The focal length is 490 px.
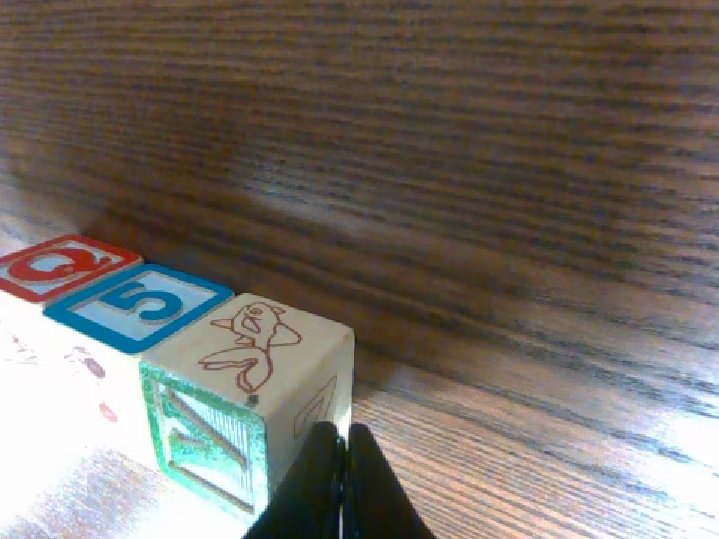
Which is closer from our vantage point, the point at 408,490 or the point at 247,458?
the point at 247,458

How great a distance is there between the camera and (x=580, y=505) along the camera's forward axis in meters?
0.091

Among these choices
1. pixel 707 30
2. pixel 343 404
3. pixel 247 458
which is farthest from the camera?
pixel 343 404

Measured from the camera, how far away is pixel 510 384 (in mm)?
89

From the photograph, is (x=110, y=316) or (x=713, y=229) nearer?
(x=713, y=229)

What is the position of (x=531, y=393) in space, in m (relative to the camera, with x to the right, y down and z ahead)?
(0.030, 0.022, 0.088)

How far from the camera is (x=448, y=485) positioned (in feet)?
0.345

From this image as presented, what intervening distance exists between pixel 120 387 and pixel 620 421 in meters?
0.091

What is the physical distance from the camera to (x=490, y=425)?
0.094 m

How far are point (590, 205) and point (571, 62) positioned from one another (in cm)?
2.0

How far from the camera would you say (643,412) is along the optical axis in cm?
8.0

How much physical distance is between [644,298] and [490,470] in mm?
47

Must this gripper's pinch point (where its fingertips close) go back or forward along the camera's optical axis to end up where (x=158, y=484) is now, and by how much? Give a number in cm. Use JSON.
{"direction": "forward", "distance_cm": 7.7}

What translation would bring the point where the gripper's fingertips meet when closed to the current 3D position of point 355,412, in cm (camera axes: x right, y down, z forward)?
(0.3, -0.2, 1.5)

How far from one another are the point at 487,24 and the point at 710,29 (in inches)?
1.03

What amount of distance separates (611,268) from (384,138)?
4.1 cm

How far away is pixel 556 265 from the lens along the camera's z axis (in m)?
0.077

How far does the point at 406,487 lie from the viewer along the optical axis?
4.38 inches

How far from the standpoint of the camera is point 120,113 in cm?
10.9

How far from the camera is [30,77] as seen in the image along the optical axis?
0.390 ft

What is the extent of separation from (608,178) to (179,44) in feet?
0.267

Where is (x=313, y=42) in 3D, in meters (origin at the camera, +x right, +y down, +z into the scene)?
(-0.008, -0.038, 0.081)

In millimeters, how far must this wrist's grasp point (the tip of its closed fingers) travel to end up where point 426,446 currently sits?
21

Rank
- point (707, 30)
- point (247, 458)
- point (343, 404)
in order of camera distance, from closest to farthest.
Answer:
1. point (707, 30)
2. point (247, 458)
3. point (343, 404)

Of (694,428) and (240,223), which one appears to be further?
(240,223)

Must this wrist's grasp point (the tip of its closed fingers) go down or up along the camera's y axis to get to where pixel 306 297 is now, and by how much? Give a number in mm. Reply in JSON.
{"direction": "up", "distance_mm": 29}

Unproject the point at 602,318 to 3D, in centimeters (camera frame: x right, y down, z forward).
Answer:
(3.8, 0.8, 7.7)
